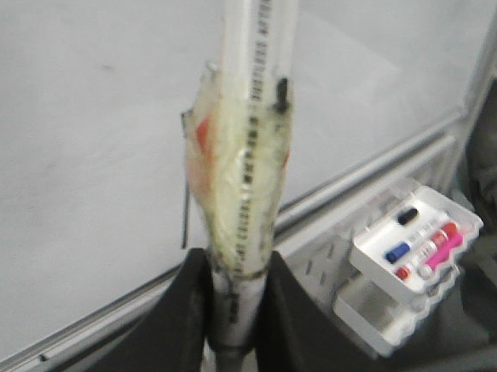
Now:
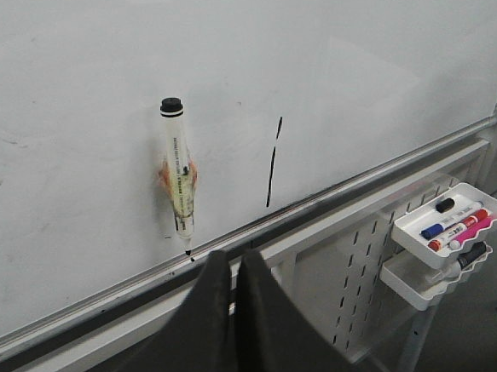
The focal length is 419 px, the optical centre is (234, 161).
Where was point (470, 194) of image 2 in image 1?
[435, 202]
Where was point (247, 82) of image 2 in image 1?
[129, 24]
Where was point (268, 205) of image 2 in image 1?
[184, 246]
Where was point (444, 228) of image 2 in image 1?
[412, 249]
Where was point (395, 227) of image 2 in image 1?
[355, 249]
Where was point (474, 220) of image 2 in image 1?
[444, 237]
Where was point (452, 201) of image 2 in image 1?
[416, 211]
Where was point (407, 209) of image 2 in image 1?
[368, 224]
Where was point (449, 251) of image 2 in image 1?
[421, 282]
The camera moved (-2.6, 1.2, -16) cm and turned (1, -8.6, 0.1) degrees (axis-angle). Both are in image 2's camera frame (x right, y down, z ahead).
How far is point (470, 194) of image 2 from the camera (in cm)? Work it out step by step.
In image 1: (435, 202)
Lens distortion: small
With the camera's turn undone = (435, 202) rotated by (-1, 8.6, -0.1) degrees = (520, 213)
Disparity in x = 520 - 470 = 50 px
Pixels from centre = 520 - 234 = 286 px
Depth = (focal length * move right - pixels from centre * move ahead) / disparity = (419 * (-2.6) - 286 * (-16)) / 50 = (-1089.4 - (-4576)) / 50 = 3486.6 / 50 = 69.7 cm
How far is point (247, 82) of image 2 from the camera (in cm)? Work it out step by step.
In image 1: (129, 24)
Lens distortion: small
With the camera's turn undone = (129, 24) rotated by (-1, 8.6, -0.1) degrees = (194, 36)
Disparity in x = 194 - 247 = -53 px
Pixels from centre = 194 - 234 = -40 px
Depth = (focal length * move right - pixels from centre * move ahead) / disparity = (419 * (-2.6) - (-40) * (-16)) / (-53) = (-1089.4 - 640) / (-53) = -1729.4 / (-53) = 32.6 cm
